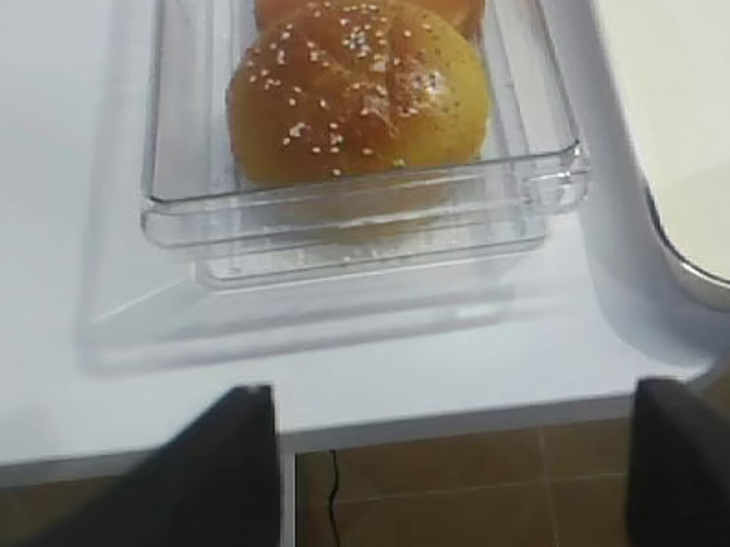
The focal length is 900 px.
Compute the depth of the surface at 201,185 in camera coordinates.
I'd say 335 millimeters.
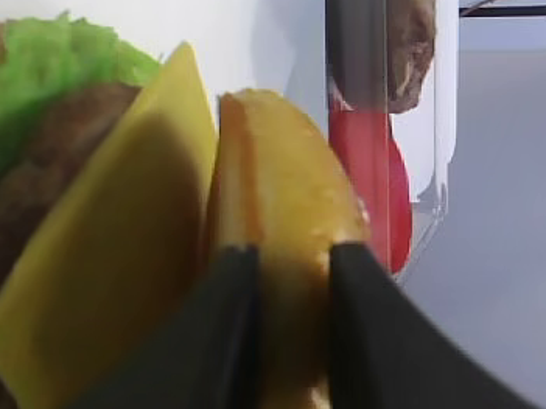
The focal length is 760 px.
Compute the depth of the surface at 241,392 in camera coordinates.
I'd say 99 millimeters.
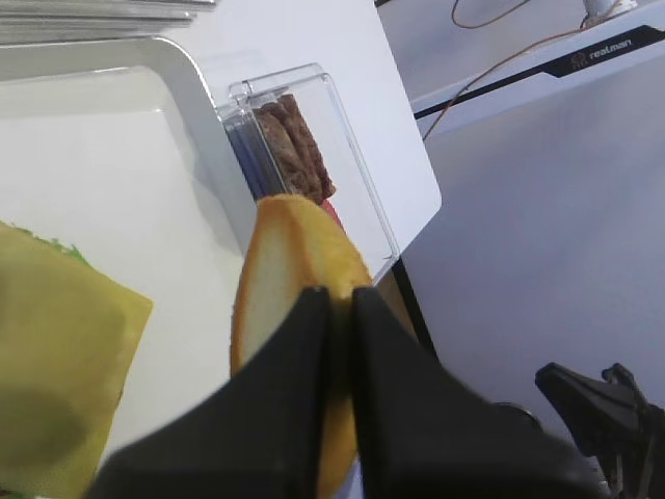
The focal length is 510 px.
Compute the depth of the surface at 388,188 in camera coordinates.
I'd say 625 millimeters.
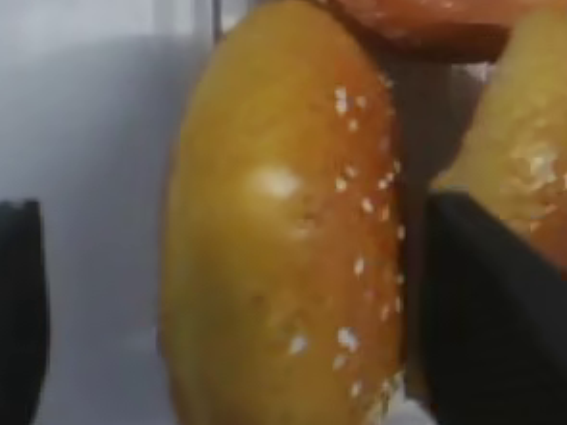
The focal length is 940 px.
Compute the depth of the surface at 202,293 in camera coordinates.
I'd say 144 millimeters.
